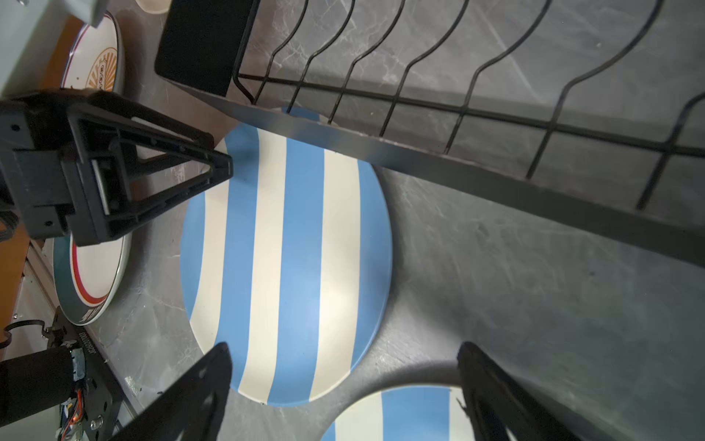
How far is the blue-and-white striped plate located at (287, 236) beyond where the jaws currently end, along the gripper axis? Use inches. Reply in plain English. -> 4.1 inches forward.
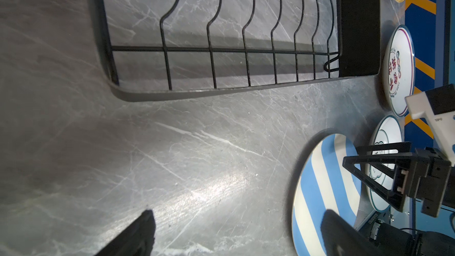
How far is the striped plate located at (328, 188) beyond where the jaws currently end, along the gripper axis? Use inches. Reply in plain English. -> 5.9 inches forward.
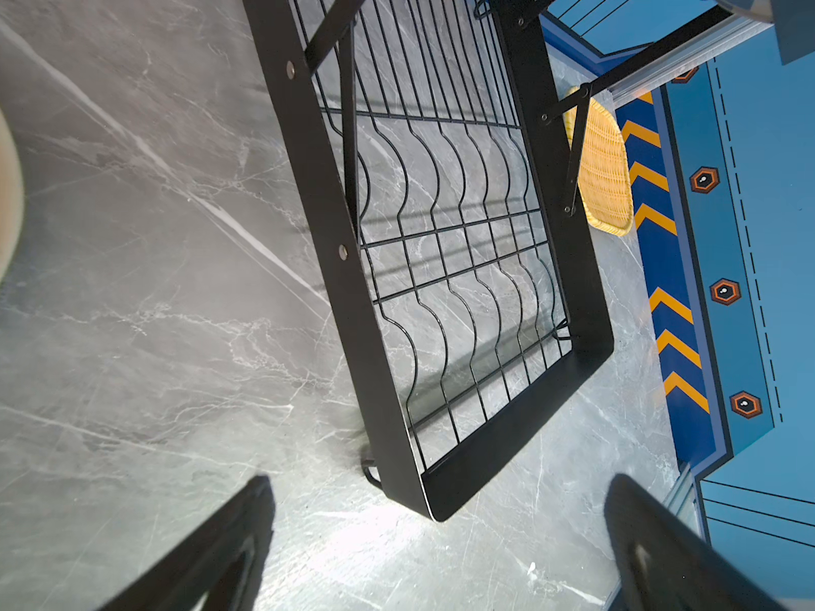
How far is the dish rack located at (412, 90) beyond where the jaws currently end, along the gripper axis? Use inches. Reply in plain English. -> 11.6 inches forward.
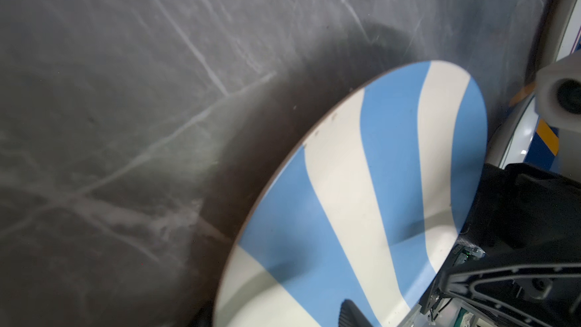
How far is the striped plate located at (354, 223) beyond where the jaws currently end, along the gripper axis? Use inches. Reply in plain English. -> 1.3 inches forward.
